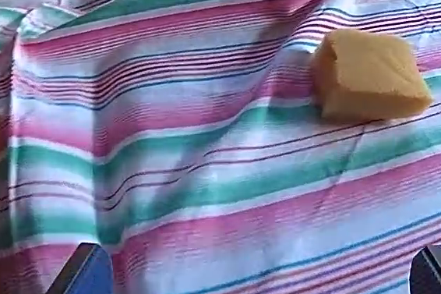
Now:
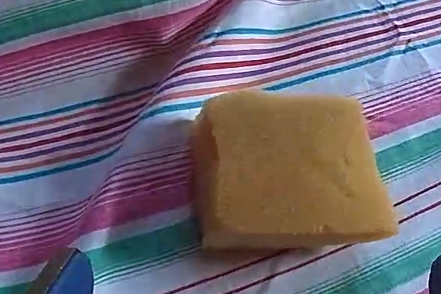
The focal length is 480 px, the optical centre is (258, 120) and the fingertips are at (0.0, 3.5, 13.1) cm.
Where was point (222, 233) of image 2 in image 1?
[338, 96]
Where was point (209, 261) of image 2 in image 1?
[325, 124]
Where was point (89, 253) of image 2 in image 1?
[259, 109]
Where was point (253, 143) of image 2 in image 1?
[356, 51]
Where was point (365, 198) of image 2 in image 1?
[419, 87]
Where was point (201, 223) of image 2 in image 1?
[321, 102]
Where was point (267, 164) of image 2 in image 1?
[365, 62]
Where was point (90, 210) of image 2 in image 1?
[256, 91]
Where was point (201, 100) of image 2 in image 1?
[317, 41]
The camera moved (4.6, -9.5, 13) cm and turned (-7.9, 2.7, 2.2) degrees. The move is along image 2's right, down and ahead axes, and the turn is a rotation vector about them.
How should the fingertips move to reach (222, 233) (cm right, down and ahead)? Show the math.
In image 1: (338, 96)
Lens distortion: small
With the camera's turn undone = (338, 96) rotated by (7.9, -2.7, -2.2) degrees = (314, 26)
Shift in y = 26 - 233 = -207 px
Pixels from centre = 26 - 120 = -94 px
Depth = (focal length * move down - pixels from centre * move ahead) / shift = (480 * (-9.5) - (-94) * 13) / (-207) = (-4560 - (-1222)) / (-207) = -3338 / (-207) = 16.1 cm
Right of the camera = (x - centre x) * depth / focal length = (222 - 258) * 16.1 / 480 = -1.2 cm
Down from the camera = (y - centre y) * depth / focal length = (233 - 120) * 16.1 / 480 = 3.8 cm
Offset = (right, down, depth) - fingertips = (-1.2, 3.8, 16.1) - (0.0, 3.5, 13.1) = (-1.2, 0.3, 3.0) cm
Between the fingers? no
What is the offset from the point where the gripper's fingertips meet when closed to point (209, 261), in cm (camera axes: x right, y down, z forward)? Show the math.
In image 1: (325, 124)
Lens distortion: small
With the camera's turn undone = (325, 124) rotated by (7.9, -2.7, -2.2) degrees = (301, 55)
Shift in y = 55 - 261 = -206 px
Pixels from centre = 55 - 120 = -65 px
Depth = (focal length * move down - pixels from centre * move ahead) / shift = (480 * (-9.5) - (-65) * 13) / (-206) = (-4560 - (-845)) / (-206) = -3715 / (-206) = 18.0 cm
Right of the camera ≈ -1.9 cm
Down from the camera ≈ 5.5 cm
Offset = (right, down, depth) - fingertips = (-1.9, 5.5, 18.0) - (0.0, 3.5, 13.1) = (-1.9, 2.0, 4.9) cm
Between the fingers? no
